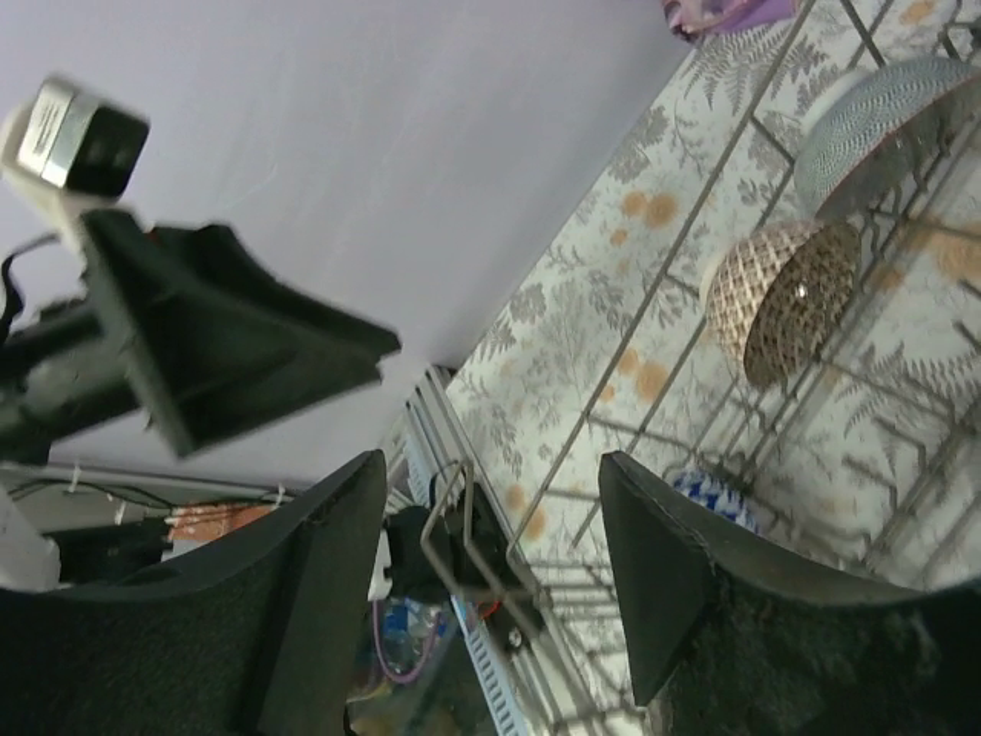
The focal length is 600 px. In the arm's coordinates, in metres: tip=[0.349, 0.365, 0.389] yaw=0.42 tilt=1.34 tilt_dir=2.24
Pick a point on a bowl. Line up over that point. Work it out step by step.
Bowl: at (777, 290)
Where the gripper would land: (920, 541)
Offset right in the image ≈ -0.006 m
Offset up in the image ≈ 0.132 m
Image right, in the arm's axes = (cos(yaw), sin(yaw)) = (cos(0.42), sin(0.42)) = (0.913, 0.408)
Image up, in the arm's axes = (-sin(yaw), cos(yaw)) = (-0.408, 0.913)
Move = offset right × image right + offset up × image up = -0.006 × (0.913, 0.408) + 0.132 × (-0.408, 0.913) = (-0.059, 0.118) m
New position = tip + move = (0.349, 0.365) + (-0.059, 0.118) = (0.290, 0.483) m
Length of the move = √((-0.059)² + 0.118²) = 0.132 m
Lined up before moving (within 0.02 m)? 0.132 ≥ 0.02, so no
